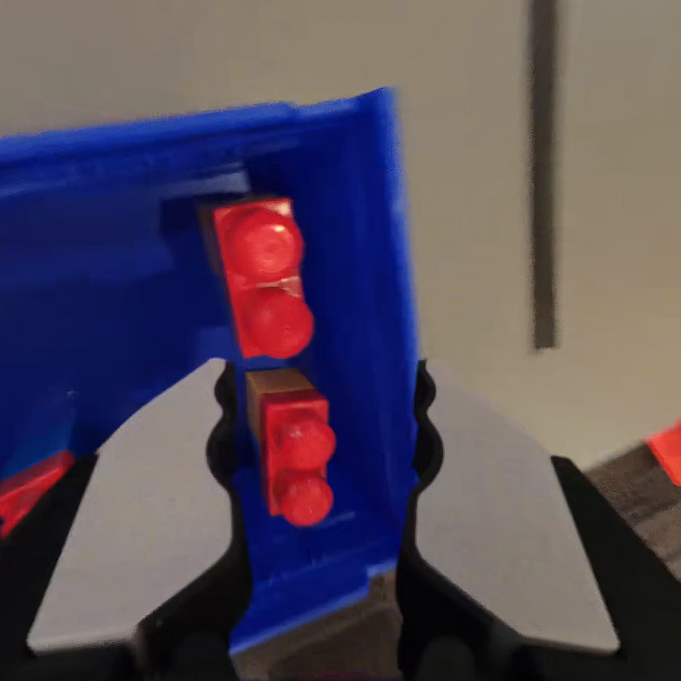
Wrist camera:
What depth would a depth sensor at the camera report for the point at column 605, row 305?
36.9 centimetres, roughly.
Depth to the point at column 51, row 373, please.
Its depth is about 23.3 centimetres.
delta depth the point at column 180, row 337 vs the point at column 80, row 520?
The gap is 18.1 centimetres.
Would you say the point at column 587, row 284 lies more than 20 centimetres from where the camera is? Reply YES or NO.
YES.
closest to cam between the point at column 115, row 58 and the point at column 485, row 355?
The nearer one is the point at column 115, row 58.
